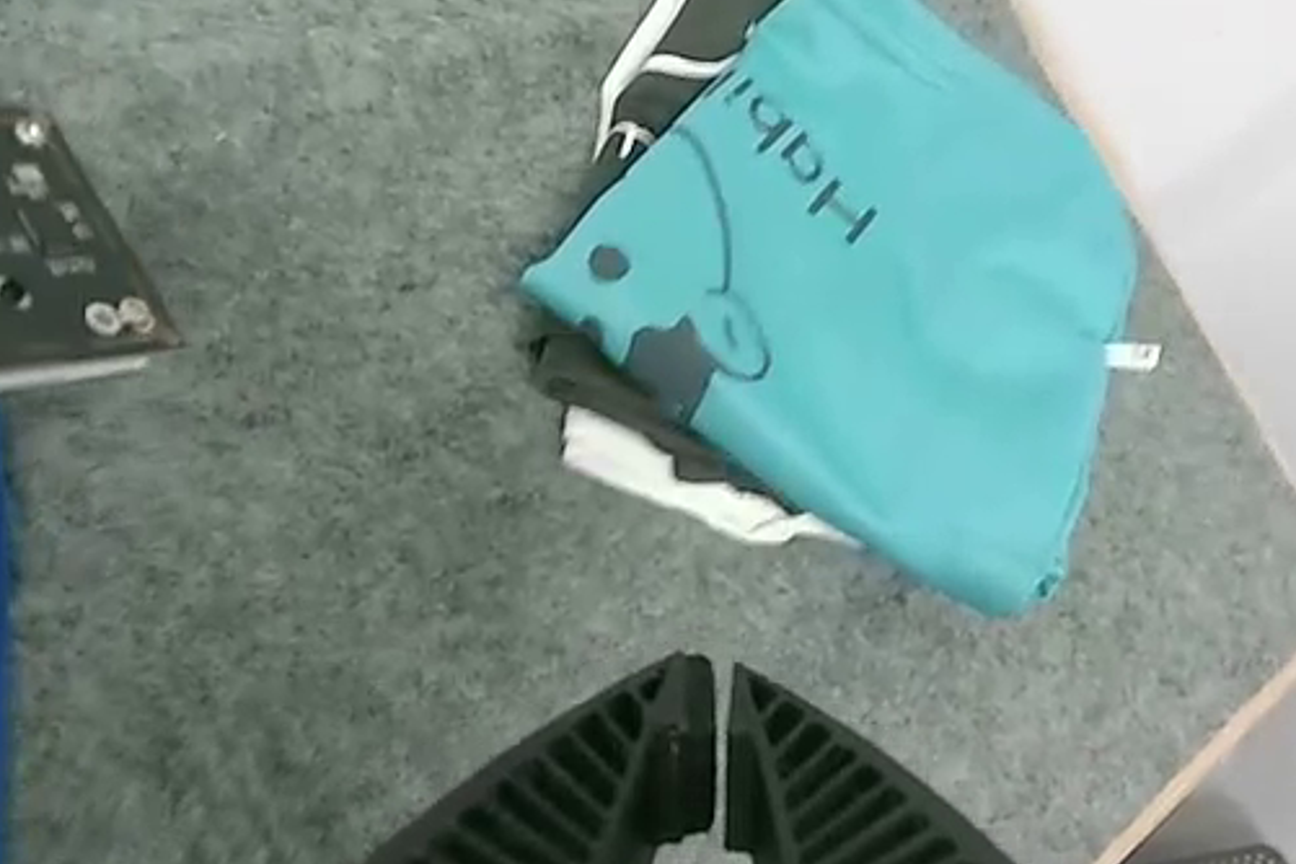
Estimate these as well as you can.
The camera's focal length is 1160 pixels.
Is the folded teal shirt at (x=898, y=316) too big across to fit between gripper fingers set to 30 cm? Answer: No
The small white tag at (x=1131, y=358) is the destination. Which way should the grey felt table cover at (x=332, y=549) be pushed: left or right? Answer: Right
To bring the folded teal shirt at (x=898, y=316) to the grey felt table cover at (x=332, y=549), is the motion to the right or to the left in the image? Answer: Left
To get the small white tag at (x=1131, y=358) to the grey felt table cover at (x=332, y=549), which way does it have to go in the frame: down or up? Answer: Down
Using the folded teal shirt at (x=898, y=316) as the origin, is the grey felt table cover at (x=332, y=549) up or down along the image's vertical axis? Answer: Down
